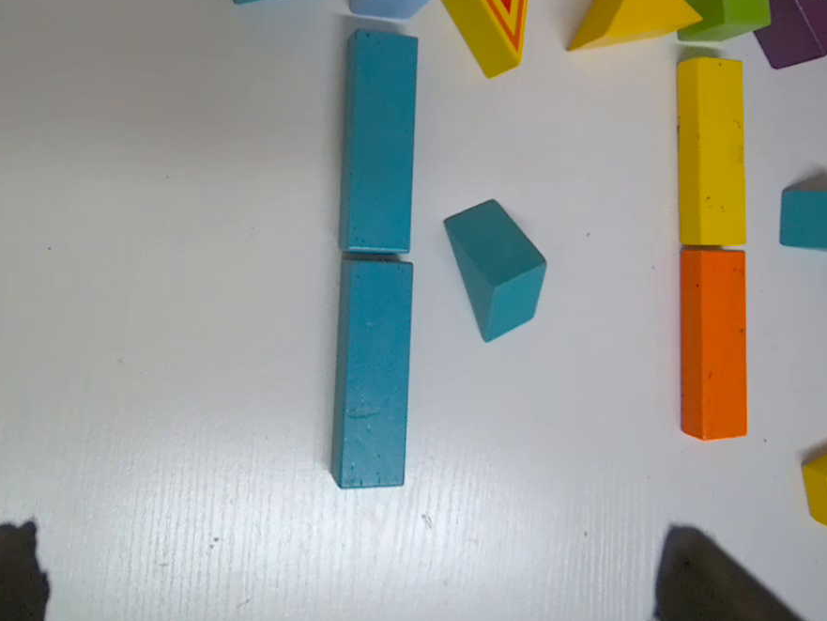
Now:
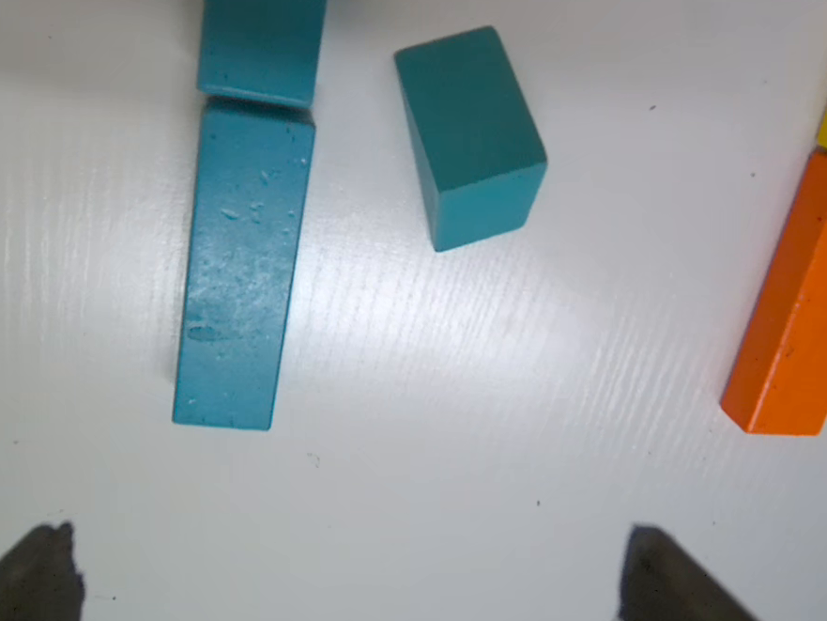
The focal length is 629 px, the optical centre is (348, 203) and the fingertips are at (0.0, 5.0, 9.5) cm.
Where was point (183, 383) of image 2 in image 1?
[344, 455]
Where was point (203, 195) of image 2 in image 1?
[350, 317]
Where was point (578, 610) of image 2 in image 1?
out of view
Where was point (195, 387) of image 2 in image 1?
[352, 457]
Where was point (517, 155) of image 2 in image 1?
[529, 261]
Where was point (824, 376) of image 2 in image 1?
[735, 389]
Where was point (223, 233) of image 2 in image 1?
[365, 340]
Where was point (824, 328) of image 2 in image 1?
[724, 355]
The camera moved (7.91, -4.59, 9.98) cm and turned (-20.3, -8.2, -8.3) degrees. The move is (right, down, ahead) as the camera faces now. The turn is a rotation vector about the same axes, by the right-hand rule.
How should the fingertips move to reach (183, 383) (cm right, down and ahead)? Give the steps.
In image 1: (344, 455)
Lens distortion: small
With the camera's turn undone = (344, 455) rotated by (20.3, 8.2, 8.3) degrees = (414, 224)
Disparity in x = 414 - 183 = 231 px
Pixels from centre = 414 - 348 = 66 px
Depth = (focal length * move right - pixels from centre * move ahead) / disparity = (629 * 7.91 - 66 * 9.98) / 231 = (4975.39 - 658.68) / 231 = 4316.71 / 231 = 18.7 cm
Right of the camera ~ -4.9 cm
Down from the camera ~ 5.0 cm
Offset = (right, down, depth) - fingertips = (-4.9, 5.0, 18.7) - (0.0, 5.0, 9.5) = (-4.9, 0.0, 9.2) cm
If I closed now, would that point be between the fingertips? no
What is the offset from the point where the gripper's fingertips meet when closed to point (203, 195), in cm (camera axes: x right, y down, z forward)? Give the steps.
In image 1: (350, 317)
Lens distortion: small
With the camera's turn undone = (350, 317) rotated by (20.3, 8.2, 8.3) degrees = (441, 98)
Disparity in x = 441 - 203 = 238 px
Pixels from centre = 441 - 348 = 93 px
Depth = (focal length * move right - pixels from centre * move ahead) / disparity = (629 * 7.91 - 93 * 9.98) / 238 = (4975.39 - 928.14) / 238 = 4047.25 / 238 = 17.0 cm
Right of the camera = (x - centre x) * depth / focal length = (203 - 348) * 17.0 / 629 = -3.9 cm
Down from the camera = (y - centre y) * depth / focal length = (195 - 203) * 17.0 / 629 = -0.2 cm
Offset = (right, down, depth) - fingertips = (-3.9, -0.2, 17.0) - (0.0, 5.0, 9.5) = (-3.9, -5.2, 7.5) cm
If I closed now, would that point be between the fingertips? no
